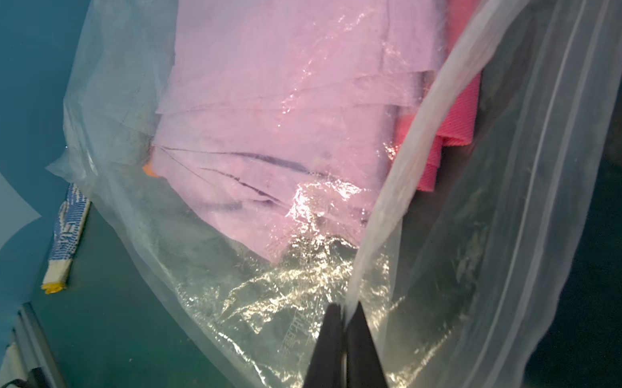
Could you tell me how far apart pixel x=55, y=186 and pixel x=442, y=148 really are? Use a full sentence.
The straight-line distance between pixel x=55, y=186 and pixel x=442, y=148 is 73.9 centimetres.

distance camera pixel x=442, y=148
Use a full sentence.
The distance between the camera and pixel x=442, y=148 comes out to 13.3 centimetres.

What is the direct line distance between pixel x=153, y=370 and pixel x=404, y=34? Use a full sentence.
Measured in 3D, the distance from pixel x=153, y=370 to pixel x=404, y=34 is 33.0 centimetres.

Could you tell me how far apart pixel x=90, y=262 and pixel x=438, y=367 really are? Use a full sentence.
Pixel x=438, y=367 lies at a distance from pixel x=90, y=262 of about 47.7 centimetres.

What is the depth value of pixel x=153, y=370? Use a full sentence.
The image puts pixel x=153, y=370 at a depth of 27.5 centimetres.

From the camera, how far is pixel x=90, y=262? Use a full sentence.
Pixel x=90, y=262 is at a depth of 42.4 centimetres.

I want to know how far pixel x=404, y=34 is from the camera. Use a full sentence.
Measured from the camera, pixel x=404, y=34 is 11.4 centimetres away.

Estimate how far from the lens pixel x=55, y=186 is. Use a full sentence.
Looking through the camera, pixel x=55, y=186 is about 58.8 centimetres away.

